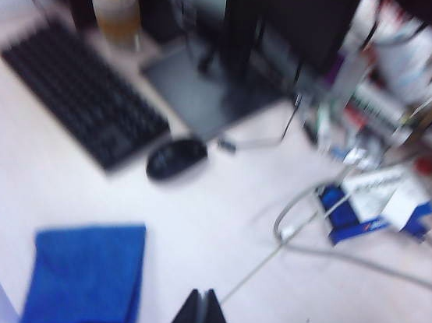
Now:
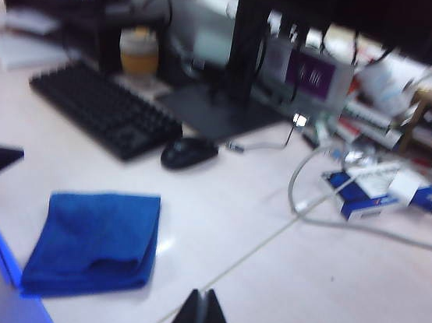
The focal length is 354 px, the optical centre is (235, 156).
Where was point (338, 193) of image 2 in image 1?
[328, 217]
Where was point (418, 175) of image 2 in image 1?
[418, 188]
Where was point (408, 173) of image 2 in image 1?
[407, 185]
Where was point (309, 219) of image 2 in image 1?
[294, 246]
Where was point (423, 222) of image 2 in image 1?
[411, 246]
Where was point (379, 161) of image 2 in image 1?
[380, 163]
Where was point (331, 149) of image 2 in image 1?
[330, 145]
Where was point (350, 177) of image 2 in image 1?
[344, 195]
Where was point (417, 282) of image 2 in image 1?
[389, 321]
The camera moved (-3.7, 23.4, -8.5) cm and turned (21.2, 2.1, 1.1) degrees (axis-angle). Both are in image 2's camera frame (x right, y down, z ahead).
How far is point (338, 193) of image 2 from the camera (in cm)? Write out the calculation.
Match in image 1: (328, 217)
Lens distortion: small
Without the rotation = (328, 217) rotated by (-21.2, -2.1, -1.1) degrees = (329, 365)
Disparity in y = 365 - 193 = 172 px
Pixels from centre = 365 - 156 = 209 px
Depth = (focal length * move down - pixels from centre * move ahead) / disparity = (354 * 23.4 - 209 * (-8.5)) / 172 = (8283.6 - (-1776.5)) / 172 = 10060.1 / 172 = 58.5 cm
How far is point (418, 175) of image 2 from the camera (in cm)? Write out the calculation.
Match in image 1: (418, 188)
Lens distortion: small
Without the rotation = (418, 188) rotated by (-21.2, -2.1, -1.1) degrees = (422, 325)
Disparity in y = 325 - 175 = 150 px
Pixels from centre = 325 - 156 = 169 px
Depth = (focal length * move down - pixels from centre * move ahead) / disparity = (354 * 23.4 - 169 * (-8.5)) / 150 = (8283.6 - (-1436.5)) / 150 = 9720.1 / 150 = 64.8 cm
